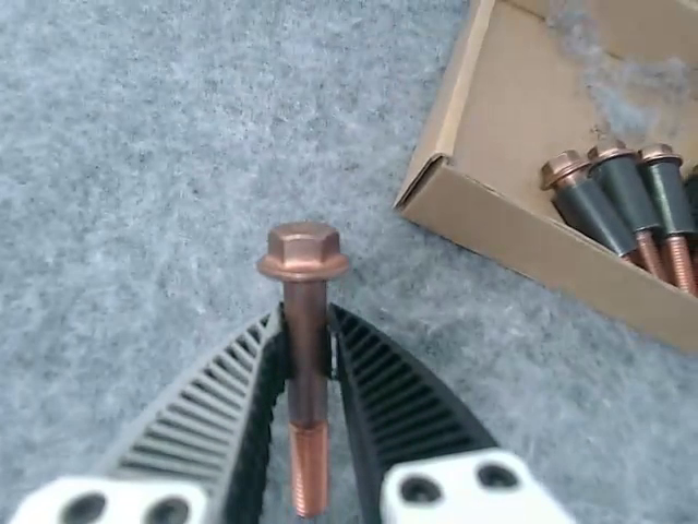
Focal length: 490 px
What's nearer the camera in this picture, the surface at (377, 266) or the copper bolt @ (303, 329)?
the copper bolt @ (303, 329)
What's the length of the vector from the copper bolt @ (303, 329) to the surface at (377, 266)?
75 millimetres
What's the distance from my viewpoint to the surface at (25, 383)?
149 millimetres
